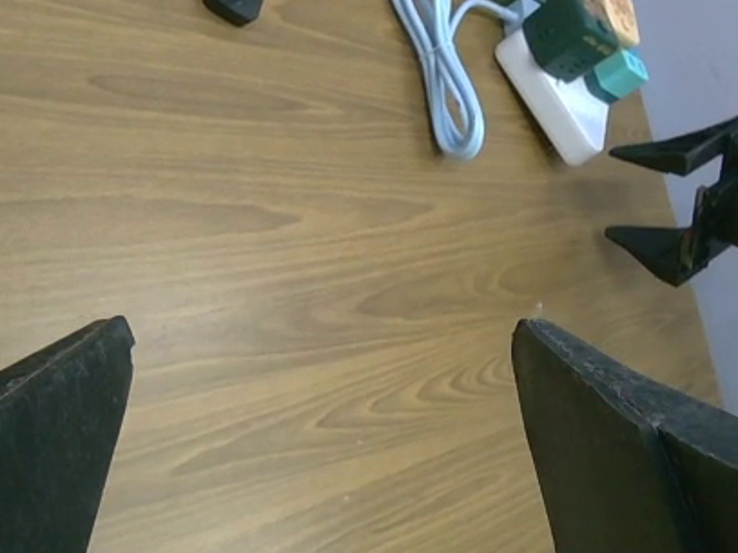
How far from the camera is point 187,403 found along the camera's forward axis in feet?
1.243

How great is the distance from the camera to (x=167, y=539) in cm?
35.6

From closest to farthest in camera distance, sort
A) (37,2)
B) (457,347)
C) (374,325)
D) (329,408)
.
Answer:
(37,2) → (329,408) → (374,325) → (457,347)

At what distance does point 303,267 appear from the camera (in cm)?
45.3

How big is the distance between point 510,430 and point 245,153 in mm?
295

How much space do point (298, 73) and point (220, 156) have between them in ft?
0.325

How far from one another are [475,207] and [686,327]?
1.186 feet

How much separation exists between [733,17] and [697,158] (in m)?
0.341

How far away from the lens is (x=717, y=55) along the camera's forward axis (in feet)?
2.702

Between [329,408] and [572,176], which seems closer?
[329,408]

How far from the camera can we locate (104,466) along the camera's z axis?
0.131 metres

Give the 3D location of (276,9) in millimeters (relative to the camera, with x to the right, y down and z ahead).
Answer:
(-64, -185, 485)

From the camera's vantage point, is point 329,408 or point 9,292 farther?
point 329,408

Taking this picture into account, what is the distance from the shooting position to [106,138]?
37.9cm

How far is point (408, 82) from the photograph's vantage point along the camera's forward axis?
1.857ft

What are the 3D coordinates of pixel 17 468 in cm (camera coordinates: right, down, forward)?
(-4.9, 2.7, 9.8)

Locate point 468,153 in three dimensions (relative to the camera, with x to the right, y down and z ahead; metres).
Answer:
(0.075, -0.093, 0.535)

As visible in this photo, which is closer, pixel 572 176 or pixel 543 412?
pixel 543 412

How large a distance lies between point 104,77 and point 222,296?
0.455ft

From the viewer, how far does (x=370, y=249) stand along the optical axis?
0.495 meters

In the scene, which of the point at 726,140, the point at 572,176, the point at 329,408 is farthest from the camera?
the point at 572,176

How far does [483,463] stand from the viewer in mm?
527

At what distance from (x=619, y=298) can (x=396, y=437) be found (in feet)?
1.127
